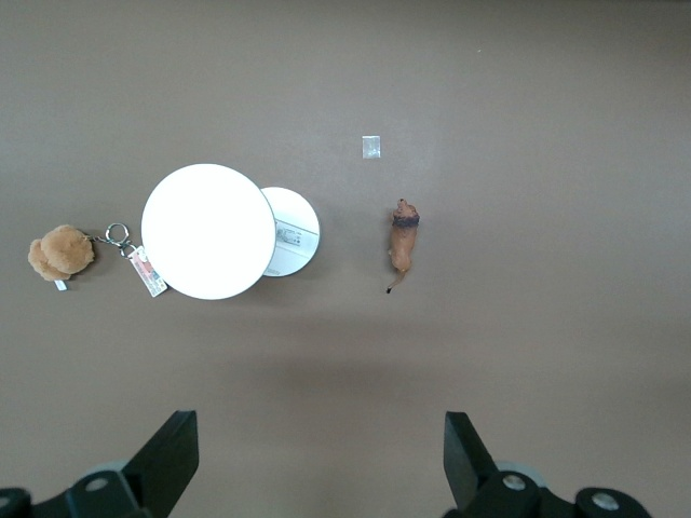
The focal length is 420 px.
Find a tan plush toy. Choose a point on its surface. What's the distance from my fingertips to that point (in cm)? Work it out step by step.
Where the fingertips would meet: at (322, 421), depth: about 16.4 cm
Tan plush toy: at (63, 253), depth: about 54.2 cm
Forward = object depth - fingertip depth = 54.2 - 16.4 = 37.8 cm
Right of the fingertips: about -36.3 cm
Down from the fingertips: about -7.6 cm
Straight-line distance = sqrt(forward^2 + right^2 + down^2) = sqrt(37.8^2 + (-36.3)^2 + (-7.6)^2) = 53.0 cm
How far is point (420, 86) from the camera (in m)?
0.562
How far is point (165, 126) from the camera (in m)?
0.565
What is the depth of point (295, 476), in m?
0.619
